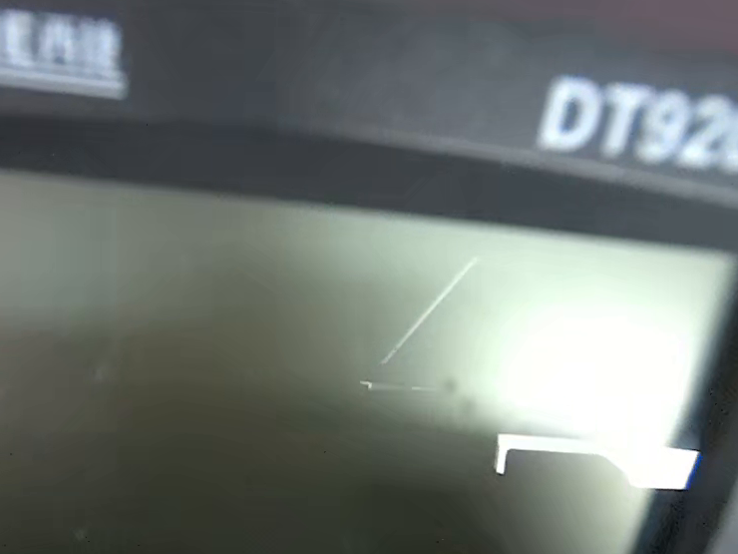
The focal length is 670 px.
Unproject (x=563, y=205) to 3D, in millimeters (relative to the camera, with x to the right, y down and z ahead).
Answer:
(12, -4, 48)

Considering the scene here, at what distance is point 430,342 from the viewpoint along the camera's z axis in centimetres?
4.9

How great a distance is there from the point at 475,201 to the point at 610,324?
0.044 ft

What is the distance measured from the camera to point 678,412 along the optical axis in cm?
5.4

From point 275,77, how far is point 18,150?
0.017m

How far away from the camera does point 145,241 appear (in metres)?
0.044

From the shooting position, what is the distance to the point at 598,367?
0.052 m

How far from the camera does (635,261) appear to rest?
0.050 meters

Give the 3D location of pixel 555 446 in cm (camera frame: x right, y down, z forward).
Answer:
(1.3, 1.2, 5.2)

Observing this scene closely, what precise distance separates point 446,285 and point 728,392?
0.85 inches

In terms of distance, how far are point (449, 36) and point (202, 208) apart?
0.018 metres

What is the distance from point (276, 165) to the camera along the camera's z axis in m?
0.044

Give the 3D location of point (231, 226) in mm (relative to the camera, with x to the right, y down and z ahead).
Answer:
(-10, -3, 45)

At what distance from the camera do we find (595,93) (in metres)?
0.047

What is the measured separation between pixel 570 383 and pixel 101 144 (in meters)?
0.036

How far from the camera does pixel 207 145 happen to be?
1.68 inches

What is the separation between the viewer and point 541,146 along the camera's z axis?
0.152 feet
